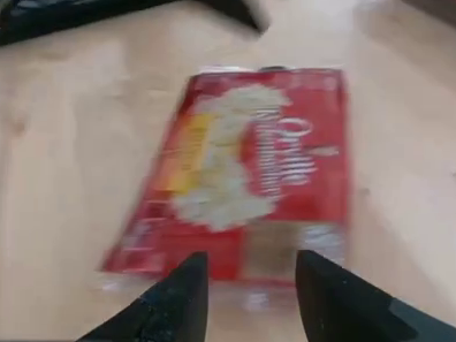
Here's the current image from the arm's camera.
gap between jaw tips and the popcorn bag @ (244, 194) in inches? 2.6 inches.
